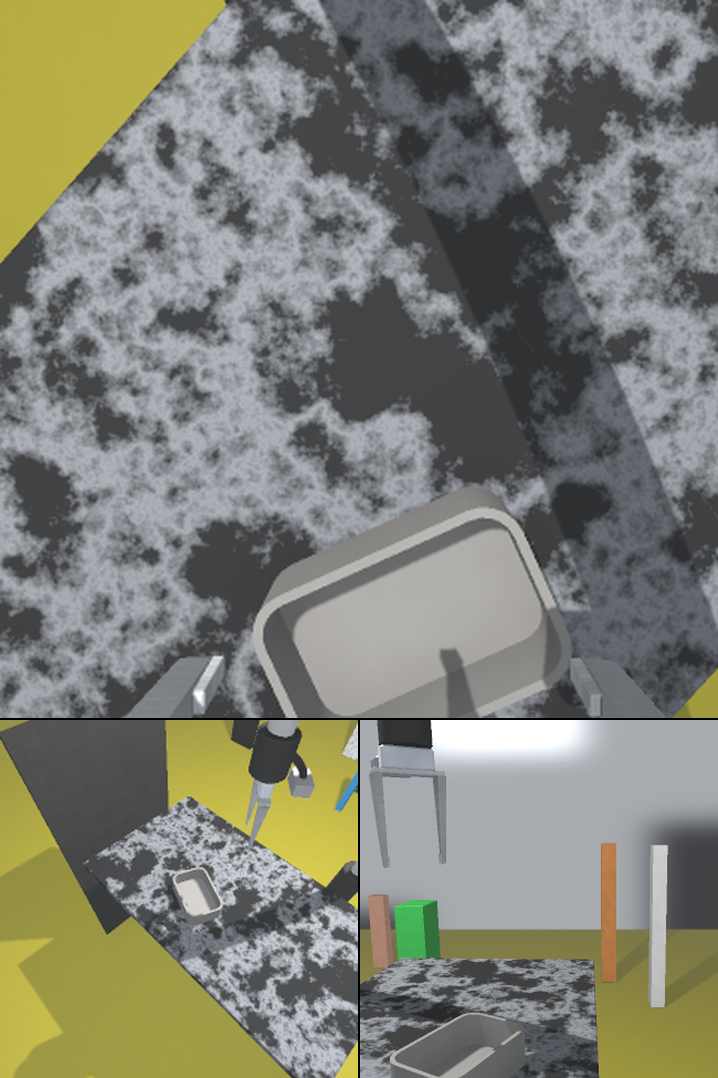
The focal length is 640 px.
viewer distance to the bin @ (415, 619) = 15.9 inches.
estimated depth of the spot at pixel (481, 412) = 15.8 inches.
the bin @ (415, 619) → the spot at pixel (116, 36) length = 47.8 inches.
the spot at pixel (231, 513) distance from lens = 16.2 inches.
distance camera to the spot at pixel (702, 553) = 15.6 inches.
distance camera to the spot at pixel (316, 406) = 16.0 inches.
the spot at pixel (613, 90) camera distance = 15.4 inches.
